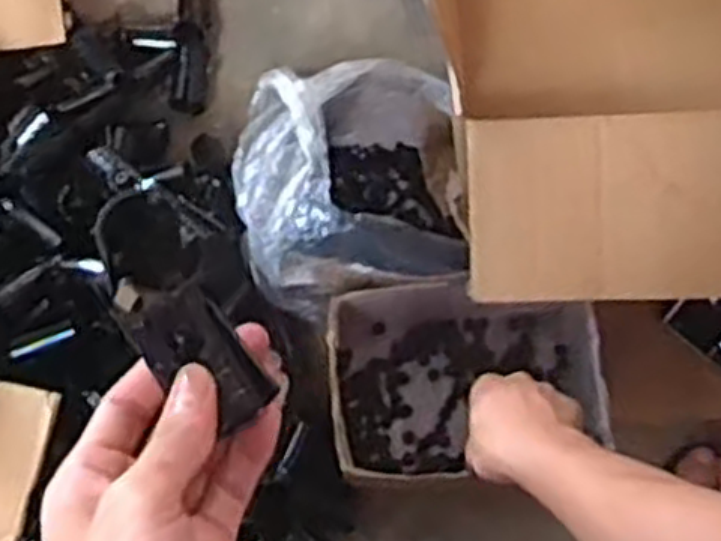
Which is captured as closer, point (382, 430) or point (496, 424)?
point (496, 424)

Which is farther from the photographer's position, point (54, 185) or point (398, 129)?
point (398, 129)

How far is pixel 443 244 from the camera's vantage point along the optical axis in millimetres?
787

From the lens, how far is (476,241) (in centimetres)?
76.9

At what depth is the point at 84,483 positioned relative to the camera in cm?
37.2

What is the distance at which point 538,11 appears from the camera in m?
0.861

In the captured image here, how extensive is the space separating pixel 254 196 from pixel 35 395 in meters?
0.218

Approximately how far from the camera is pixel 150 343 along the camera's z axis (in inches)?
15.63

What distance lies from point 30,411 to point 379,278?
0.278 m

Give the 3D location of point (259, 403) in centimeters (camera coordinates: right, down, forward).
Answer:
(-3.9, 5.2, 40.0)

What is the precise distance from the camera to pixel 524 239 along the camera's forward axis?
762 mm

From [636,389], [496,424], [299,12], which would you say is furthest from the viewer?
[299,12]

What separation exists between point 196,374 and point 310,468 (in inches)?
17.77

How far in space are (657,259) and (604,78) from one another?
0.623 feet

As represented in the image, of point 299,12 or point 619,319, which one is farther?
point 299,12

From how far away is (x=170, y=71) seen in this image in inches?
37.05

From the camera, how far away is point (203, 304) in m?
0.402

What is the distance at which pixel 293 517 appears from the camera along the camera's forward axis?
0.817 m

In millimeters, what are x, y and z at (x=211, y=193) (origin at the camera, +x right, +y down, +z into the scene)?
(-123, -64, 839)

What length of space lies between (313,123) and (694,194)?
0.289 metres

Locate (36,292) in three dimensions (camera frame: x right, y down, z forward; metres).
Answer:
(-0.245, 0.016, 0.776)

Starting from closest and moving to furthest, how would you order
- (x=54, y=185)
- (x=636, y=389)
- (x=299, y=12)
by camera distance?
(x=54, y=185)
(x=636, y=389)
(x=299, y=12)

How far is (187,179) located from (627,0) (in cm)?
38.7
